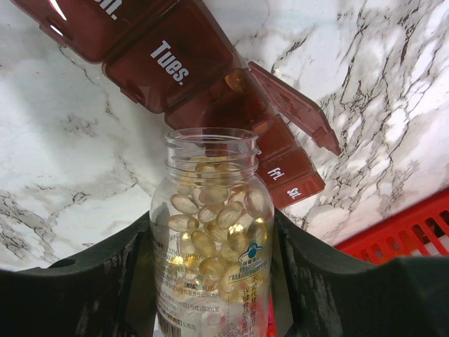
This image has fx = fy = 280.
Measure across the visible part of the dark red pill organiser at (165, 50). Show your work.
Physical span ~ 4.0 cm
Edge pixels: (153, 112), (219, 26)
Span in the image = sqrt((219 - 153)**2 + (112 - 26)**2) = 108 px
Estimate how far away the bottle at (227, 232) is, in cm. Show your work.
Physical span ~ 4.4 cm
Edge pixels: (152, 232), (272, 232)
Span in the image = 272 - 152 = 120 px
Depth = focal length * physical span / span in the image = 280 * 4.4 / 120 = 10.3 cm
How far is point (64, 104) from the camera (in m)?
0.122
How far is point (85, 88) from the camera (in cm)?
11.8
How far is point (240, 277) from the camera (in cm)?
9.6
